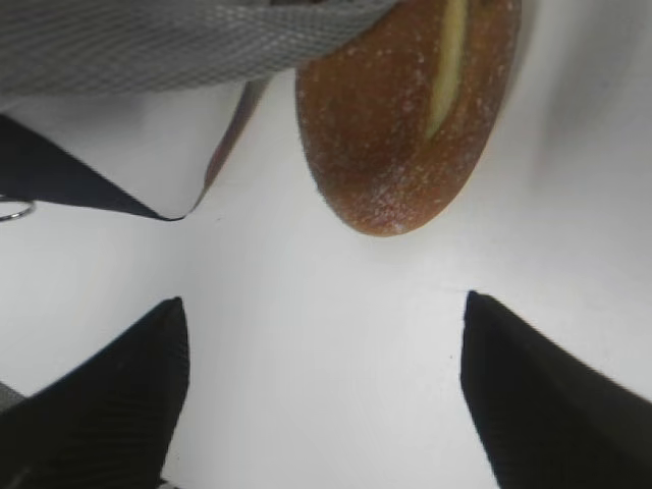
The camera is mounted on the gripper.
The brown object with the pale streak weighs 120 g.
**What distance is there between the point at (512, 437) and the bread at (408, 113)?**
8.3 centimeters.

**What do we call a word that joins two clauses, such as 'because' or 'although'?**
Such a word is called a conjunction.

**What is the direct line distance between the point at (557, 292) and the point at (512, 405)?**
10.3 centimeters.

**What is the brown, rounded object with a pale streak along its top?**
It looks like a loaf of bread, possibly a toy or imitation one.

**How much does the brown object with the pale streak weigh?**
120 g

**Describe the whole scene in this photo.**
A brown loaf-like object with a pale streak lies on a white surface, near grey mesh-like material and a white and dark item on the left. Two dark gripper fingers reach in from the bottom corners.

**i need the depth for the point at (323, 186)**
16.1 centimeters.

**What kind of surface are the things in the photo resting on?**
They are resting on a plain, smooth white surface.

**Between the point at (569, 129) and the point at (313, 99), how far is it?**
9.3 centimeters.

